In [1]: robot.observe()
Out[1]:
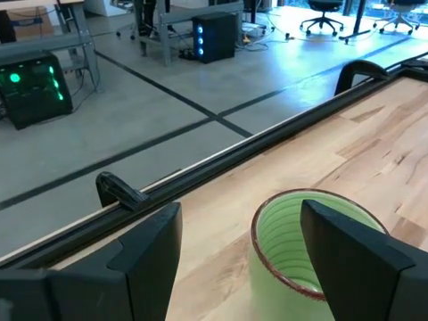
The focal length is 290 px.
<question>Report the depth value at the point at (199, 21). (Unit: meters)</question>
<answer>3.21 m</answer>
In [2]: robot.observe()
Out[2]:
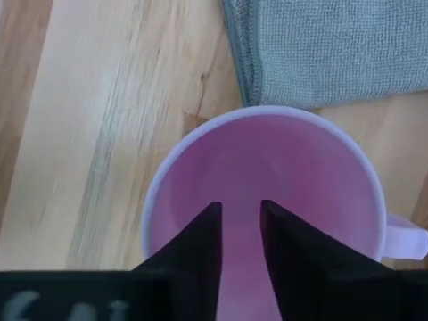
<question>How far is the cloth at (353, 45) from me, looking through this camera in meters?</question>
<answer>0.17 m</answer>
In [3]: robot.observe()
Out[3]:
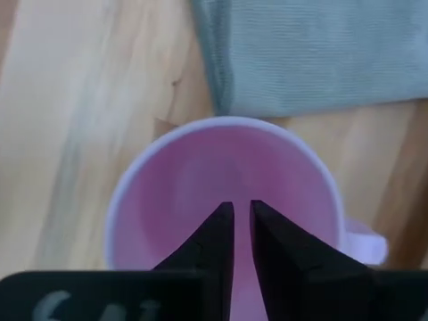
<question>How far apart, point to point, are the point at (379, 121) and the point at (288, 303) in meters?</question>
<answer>0.18 m</answer>
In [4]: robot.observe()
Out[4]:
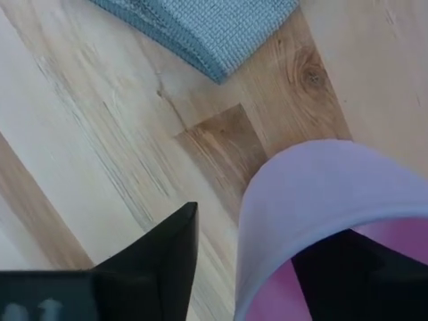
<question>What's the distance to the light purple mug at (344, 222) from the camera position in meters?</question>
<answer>0.07 m</answer>
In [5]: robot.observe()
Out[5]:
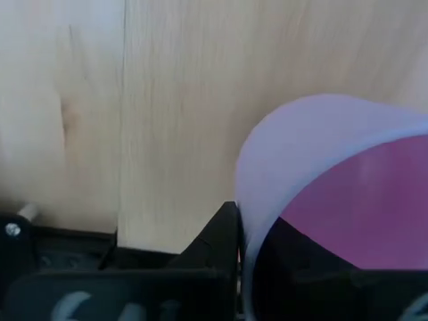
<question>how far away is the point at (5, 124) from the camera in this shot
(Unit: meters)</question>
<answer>0.20 m</answer>
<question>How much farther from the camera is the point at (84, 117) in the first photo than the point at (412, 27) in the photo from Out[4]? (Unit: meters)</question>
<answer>2.30 m</answer>
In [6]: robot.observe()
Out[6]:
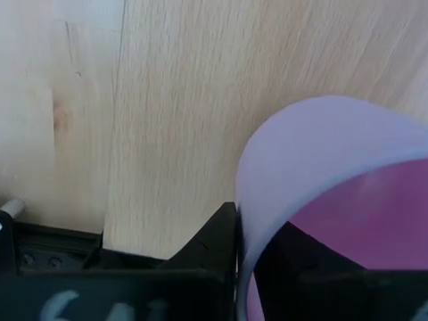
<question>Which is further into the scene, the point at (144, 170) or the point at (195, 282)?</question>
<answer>the point at (144, 170)</answer>
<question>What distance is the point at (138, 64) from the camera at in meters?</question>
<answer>0.14 m</answer>
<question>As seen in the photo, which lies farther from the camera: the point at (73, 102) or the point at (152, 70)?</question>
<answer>the point at (73, 102)</answer>
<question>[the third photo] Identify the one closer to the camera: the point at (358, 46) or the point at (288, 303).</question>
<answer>the point at (288, 303)</answer>
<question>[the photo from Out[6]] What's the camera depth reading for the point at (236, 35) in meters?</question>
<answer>0.14 m</answer>
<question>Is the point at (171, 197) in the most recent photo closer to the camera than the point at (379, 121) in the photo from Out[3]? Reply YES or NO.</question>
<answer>YES</answer>
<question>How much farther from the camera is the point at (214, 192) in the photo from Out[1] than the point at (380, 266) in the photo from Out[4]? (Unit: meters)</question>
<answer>0.32 m</answer>
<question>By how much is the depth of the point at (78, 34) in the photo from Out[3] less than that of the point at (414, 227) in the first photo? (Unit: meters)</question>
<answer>0.15 m</answer>
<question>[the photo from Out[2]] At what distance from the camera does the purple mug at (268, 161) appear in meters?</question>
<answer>0.16 m</answer>
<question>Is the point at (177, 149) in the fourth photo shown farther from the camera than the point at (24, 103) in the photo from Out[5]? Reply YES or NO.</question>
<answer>NO</answer>
